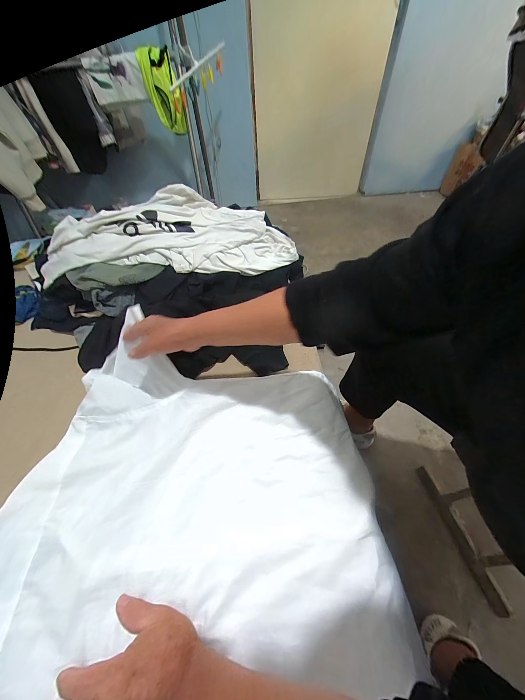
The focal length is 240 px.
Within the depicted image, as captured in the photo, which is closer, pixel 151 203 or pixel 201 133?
pixel 151 203

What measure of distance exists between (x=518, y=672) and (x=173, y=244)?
114.8cm

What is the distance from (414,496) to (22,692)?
31.43 inches

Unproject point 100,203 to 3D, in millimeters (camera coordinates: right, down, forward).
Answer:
(-985, -892, 1466)

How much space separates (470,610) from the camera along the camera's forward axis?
542mm

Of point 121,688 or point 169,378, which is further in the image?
point 169,378

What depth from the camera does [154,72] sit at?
98.1 cm

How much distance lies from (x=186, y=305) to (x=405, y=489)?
76.5cm

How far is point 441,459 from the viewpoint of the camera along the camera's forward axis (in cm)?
72.8

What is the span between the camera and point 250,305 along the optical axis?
38.2 cm

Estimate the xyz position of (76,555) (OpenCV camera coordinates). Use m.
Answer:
(-0.255, 0.281, 0.330)

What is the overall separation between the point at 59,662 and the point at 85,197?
1.833m

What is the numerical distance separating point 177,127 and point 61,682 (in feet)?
5.631

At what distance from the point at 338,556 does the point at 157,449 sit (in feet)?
1.047

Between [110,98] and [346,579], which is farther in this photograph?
[110,98]

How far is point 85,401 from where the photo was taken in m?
0.449

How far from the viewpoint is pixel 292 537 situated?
0.346 metres

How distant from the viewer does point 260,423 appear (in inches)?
18.00

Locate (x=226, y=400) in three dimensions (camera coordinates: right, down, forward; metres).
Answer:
(-0.071, 0.100, 0.480)

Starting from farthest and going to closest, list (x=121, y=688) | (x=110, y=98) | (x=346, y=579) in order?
(x=110, y=98)
(x=346, y=579)
(x=121, y=688)

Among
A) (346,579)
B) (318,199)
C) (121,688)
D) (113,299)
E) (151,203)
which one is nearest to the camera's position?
(121,688)

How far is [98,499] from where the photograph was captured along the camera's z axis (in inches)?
14.68

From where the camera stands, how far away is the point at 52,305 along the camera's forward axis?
0.619 m
